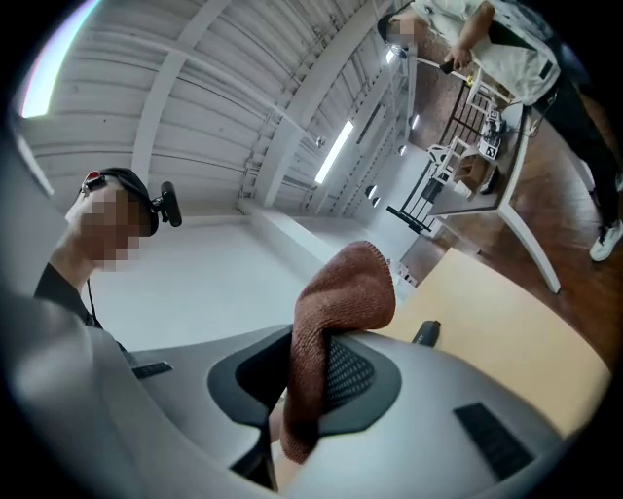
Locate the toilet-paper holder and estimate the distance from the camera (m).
Not in this picture
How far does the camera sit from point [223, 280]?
About 1.02 meters
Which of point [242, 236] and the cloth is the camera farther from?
Point [242, 236]
